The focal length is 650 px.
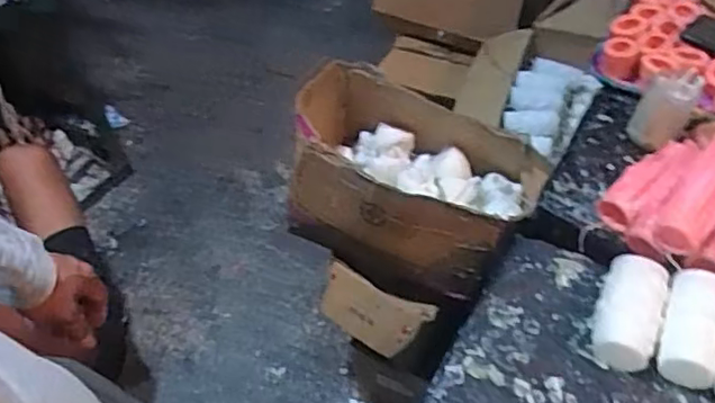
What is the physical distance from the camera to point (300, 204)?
100.5 cm

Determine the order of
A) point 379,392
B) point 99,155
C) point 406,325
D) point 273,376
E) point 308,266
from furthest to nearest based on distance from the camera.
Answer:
point 99,155 → point 308,266 → point 273,376 → point 379,392 → point 406,325

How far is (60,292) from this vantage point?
634 millimetres

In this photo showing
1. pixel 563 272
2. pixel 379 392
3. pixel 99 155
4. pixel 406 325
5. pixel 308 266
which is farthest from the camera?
pixel 99 155

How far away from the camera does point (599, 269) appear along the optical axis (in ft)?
2.610

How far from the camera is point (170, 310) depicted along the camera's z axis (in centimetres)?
153.0

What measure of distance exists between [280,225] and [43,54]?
782mm

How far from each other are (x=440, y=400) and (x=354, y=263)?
1.208 ft

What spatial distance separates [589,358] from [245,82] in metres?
1.515

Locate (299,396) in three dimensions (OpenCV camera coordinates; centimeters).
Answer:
(-12.4, 41.8, 139.8)

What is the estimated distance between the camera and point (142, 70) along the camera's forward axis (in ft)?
6.467

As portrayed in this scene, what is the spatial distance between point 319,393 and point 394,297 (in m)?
0.463

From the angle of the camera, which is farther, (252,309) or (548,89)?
(252,309)

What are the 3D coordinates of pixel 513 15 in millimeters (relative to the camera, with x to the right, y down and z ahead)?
(367, -438, 1537)

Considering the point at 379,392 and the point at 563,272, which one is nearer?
the point at 563,272

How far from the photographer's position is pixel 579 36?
149.9cm

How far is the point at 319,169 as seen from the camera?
0.945m

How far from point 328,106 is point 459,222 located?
339 millimetres

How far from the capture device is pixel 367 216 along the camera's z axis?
0.937 meters

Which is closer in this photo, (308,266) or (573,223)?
(573,223)

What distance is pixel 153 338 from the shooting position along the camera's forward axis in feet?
4.892

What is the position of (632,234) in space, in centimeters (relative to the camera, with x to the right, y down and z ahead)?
(33.4, 4.0, 79.2)

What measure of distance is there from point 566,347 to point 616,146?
0.335 m
